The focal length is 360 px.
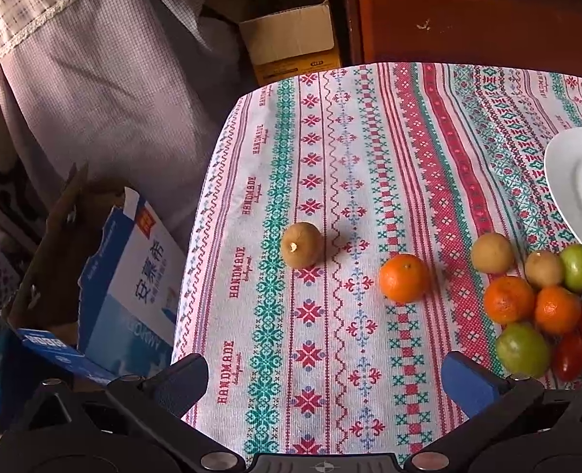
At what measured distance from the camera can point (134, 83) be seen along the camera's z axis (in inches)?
16.12

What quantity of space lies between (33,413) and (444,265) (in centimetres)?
23.2

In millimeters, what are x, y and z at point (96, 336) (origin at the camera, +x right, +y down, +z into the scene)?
(-230, 110, 366)

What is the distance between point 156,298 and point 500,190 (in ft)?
1.490

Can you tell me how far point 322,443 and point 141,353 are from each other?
363mm

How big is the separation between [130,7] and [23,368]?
52.9cm

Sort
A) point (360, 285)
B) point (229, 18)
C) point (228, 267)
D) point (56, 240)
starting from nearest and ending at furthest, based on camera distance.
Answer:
point (360, 285) < point (228, 267) < point (56, 240) < point (229, 18)

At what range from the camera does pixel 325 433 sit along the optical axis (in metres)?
0.171

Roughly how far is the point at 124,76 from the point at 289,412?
0.433m

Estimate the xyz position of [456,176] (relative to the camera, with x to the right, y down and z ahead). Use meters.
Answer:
(0.131, -0.051, 0.265)

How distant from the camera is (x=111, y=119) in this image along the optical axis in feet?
1.409

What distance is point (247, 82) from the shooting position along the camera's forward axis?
520 millimetres

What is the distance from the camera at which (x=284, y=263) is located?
248 millimetres

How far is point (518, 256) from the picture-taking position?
0.692ft

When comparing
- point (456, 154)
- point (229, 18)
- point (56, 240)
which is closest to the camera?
point (456, 154)

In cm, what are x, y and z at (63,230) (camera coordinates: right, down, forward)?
(-30.8, -1.5, 41.7)

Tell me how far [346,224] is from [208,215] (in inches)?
4.46

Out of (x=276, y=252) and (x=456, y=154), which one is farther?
(x=456, y=154)

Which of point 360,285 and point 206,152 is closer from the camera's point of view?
point 360,285

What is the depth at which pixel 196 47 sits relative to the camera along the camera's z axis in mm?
421

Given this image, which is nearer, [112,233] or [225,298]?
[225,298]

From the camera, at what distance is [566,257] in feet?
0.597

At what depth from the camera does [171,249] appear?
1.773 ft
